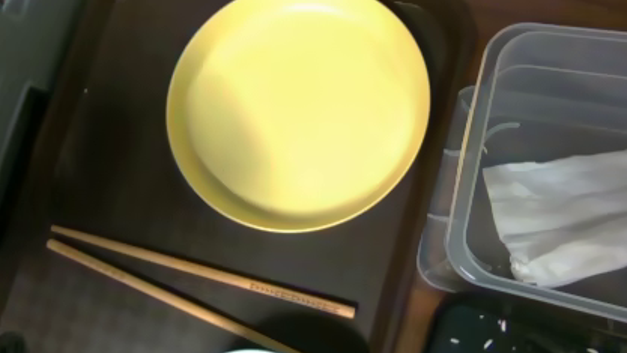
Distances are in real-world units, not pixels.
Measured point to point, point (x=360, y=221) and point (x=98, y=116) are 22 centimeters apart.
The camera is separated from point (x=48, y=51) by 38 centimeters.
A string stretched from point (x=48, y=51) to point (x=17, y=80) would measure 4 centimeters.
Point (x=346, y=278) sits 33 centimeters from the camera.
